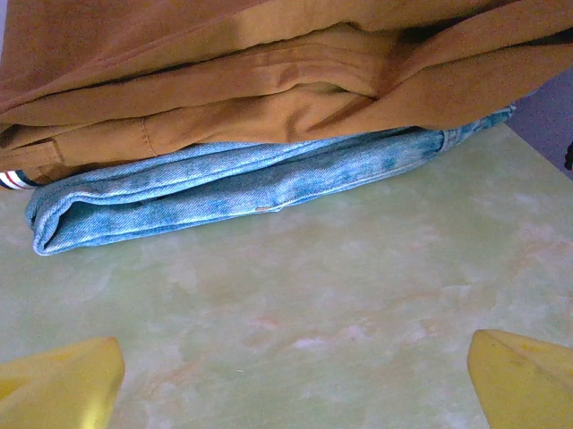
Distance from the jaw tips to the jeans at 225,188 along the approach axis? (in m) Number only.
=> 0.127
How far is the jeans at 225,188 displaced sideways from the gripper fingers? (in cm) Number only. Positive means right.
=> -4.0
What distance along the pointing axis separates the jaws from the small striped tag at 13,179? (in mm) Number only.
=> 124
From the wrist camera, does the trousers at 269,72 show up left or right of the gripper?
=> left
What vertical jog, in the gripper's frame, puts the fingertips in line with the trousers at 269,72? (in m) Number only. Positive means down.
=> -0.063
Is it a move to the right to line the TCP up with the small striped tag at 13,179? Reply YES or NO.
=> NO
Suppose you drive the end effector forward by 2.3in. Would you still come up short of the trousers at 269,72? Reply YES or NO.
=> YES
